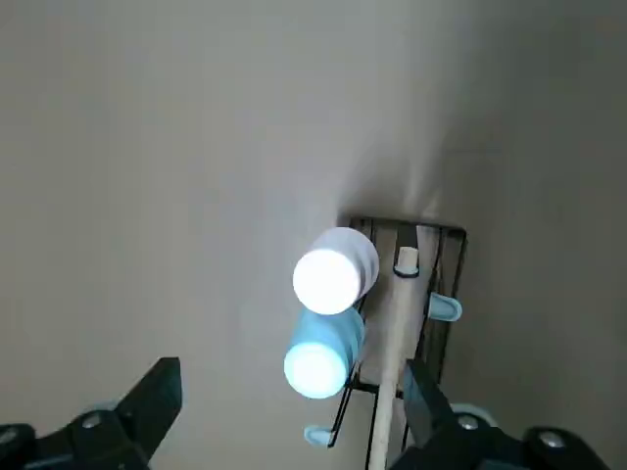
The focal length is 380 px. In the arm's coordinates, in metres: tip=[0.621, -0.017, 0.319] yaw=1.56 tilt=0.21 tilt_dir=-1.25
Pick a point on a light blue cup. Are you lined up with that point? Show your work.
Light blue cup: at (323, 352)
Going straight down, the gripper lands at: (347, 266)
Gap right in the picture ≈ -0.019 m
Gap up in the picture ≈ -0.077 m
Picture right, in the arm's axes = (cos(yaw), sin(yaw)) = (cos(1.56), sin(1.56)) = (0.011, 1.000)
Picture up, in the arm's axes = (-sin(yaw), cos(yaw)) = (-1.000, 0.011)
Move = gap right · picture right + gap up · picture up = -0.019 · (0.011, 1.000) + (-0.077) · (-1.000, 0.011) = (0.077, -0.020) m
Target = tip + move = (0.621, -0.017) + (0.077, -0.020) = (0.698, -0.037) m
Length of the move = √(0.077² + (-0.020)²) = 0.080 m
Lined up (within 0.02 m)? 0.080 ≥ 0.02, so no
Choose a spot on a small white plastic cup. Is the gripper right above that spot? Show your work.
Small white plastic cup: at (336, 273)
Going straight down, the gripper lands at: (347, 266)
Gap right in the picture ≈ -0.009 m
Gap up in the picture ≈ -0.006 m
Picture right, in the arm's axes = (cos(yaw), sin(yaw)) = (cos(1.56), sin(1.56)) = (0.011, 1.000)
Picture up, in the arm's axes = (-sin(yaw), cos(yaw)) = (-1.000, 0.011)
Move = gap right · picture right + gap up · picture up = -0.009 · (0.011, 1.000) + (-0.006) · (-1.000, 0.011) = (0.006, -0.009) m
Target = tip + move = (0.621, -0.017) + (0.006, -0.009) = (0.627, -0.026) m
Length of the move = √(0.006² + (-0.009)²) = 0.011 m
Lined up (within 0.02 m)? 0.011 < 0.02, so yes
